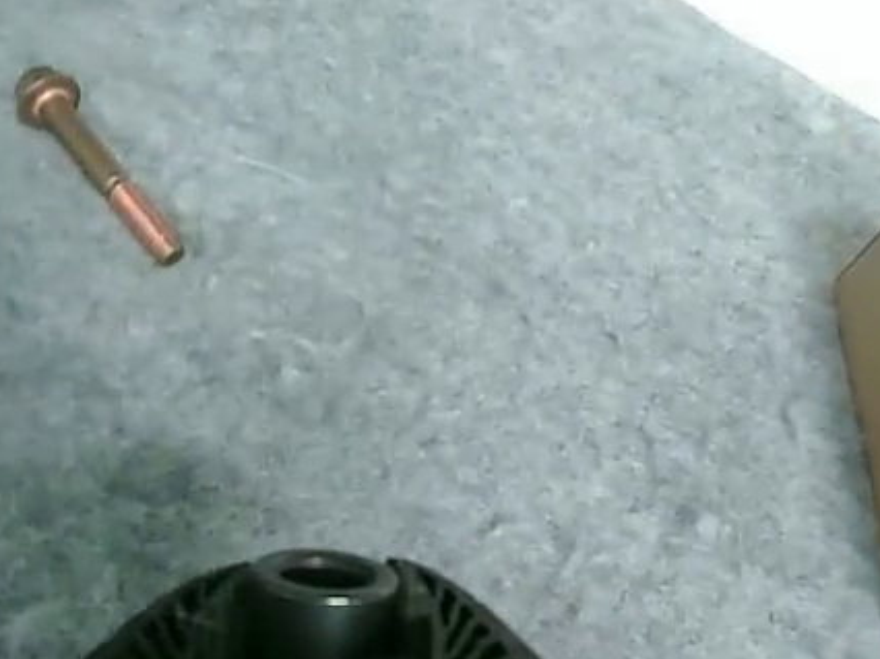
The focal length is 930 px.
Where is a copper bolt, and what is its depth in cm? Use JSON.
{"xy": [48, 96], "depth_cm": 28.7}
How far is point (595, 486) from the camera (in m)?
0.270
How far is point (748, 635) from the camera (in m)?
0.255
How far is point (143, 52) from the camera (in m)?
0.324
